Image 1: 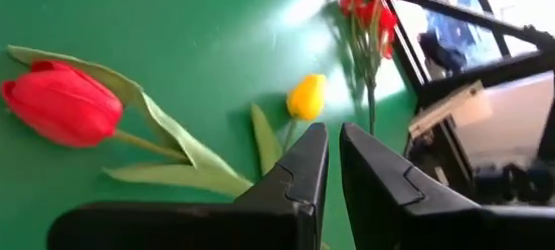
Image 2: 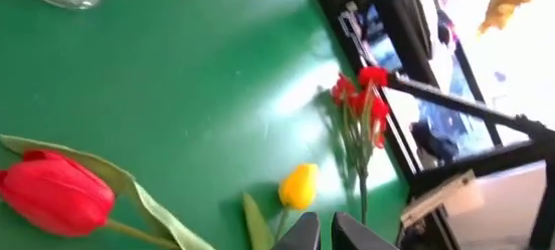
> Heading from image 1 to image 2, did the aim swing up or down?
up
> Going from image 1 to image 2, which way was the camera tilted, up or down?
up
